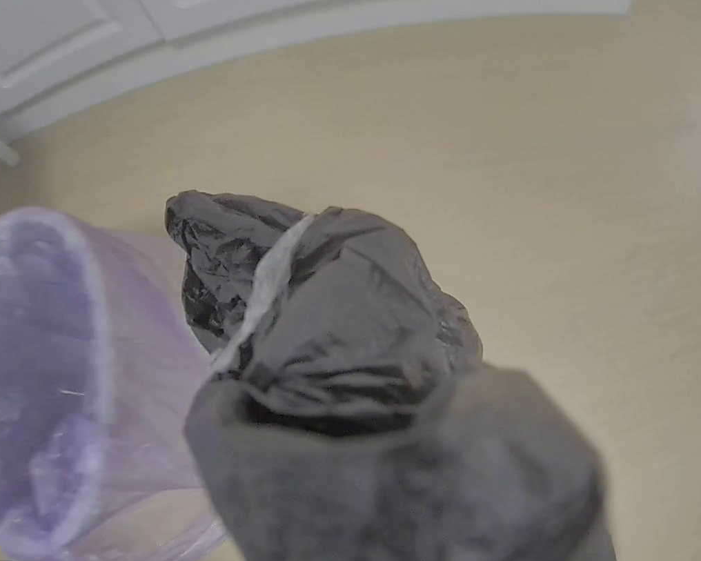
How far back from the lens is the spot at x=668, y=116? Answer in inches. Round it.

15

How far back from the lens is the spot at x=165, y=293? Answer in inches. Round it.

9

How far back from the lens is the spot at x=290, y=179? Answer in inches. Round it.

18

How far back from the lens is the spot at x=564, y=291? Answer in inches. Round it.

14

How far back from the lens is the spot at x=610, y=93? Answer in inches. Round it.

16

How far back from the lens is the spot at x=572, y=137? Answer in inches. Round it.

16

